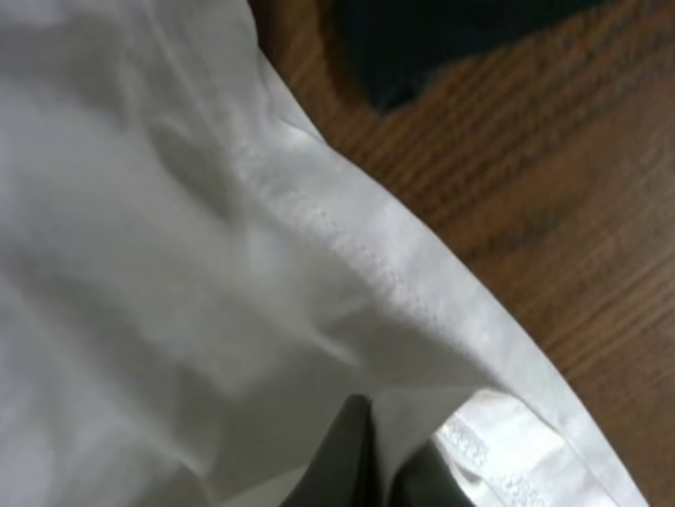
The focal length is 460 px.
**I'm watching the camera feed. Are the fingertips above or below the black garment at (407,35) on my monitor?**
below

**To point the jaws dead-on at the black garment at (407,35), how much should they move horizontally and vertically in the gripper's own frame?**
right: 0.6 cm, up: 7.3 cm

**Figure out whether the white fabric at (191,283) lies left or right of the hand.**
left

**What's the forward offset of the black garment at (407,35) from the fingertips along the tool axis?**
approx. 2.9 cm

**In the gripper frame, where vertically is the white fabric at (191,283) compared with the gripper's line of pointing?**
up: 1.0 cm

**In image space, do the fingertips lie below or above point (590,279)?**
below

